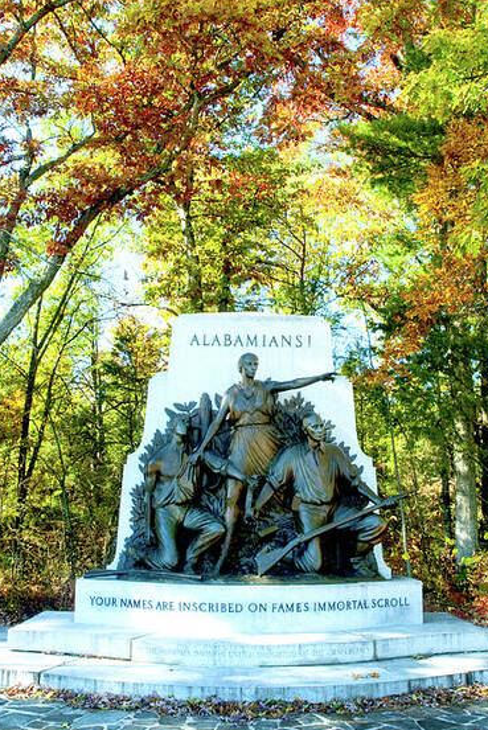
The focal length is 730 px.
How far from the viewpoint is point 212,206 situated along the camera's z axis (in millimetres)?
16044

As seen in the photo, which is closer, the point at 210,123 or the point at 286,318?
the point at 286,318

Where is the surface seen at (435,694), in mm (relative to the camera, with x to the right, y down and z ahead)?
(1529, 2626, 5825)

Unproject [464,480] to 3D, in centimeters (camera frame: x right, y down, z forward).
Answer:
(406, 212, 1333)

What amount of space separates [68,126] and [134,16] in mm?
8386

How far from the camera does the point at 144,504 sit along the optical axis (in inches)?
323

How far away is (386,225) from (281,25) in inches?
274

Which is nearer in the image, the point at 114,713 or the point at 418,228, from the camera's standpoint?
the point at 114,713

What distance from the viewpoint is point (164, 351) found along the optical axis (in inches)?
649

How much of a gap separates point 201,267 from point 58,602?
24.4 feet

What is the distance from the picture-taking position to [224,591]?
7.19m

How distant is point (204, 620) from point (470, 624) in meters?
2.71

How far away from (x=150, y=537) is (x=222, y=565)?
3.04ft

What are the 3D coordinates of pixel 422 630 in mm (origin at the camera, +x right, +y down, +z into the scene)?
(1742, 2582, 7114)

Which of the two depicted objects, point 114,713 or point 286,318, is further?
point 286,318

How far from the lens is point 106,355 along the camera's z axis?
1784 centimetres

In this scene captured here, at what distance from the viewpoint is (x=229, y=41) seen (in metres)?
11.8

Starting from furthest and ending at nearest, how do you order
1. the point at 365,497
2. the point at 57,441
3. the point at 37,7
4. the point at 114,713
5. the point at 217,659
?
the point at 57,441 > the point at 37,7 > the point at 365,497 > the point at 217,659 > the point at 114,713

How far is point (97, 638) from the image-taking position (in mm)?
6813

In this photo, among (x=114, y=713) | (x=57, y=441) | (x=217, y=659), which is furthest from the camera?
(x=57, y=441)

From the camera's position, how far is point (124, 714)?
542cm

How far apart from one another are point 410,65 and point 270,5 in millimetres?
3327

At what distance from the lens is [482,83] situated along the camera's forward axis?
9649mm
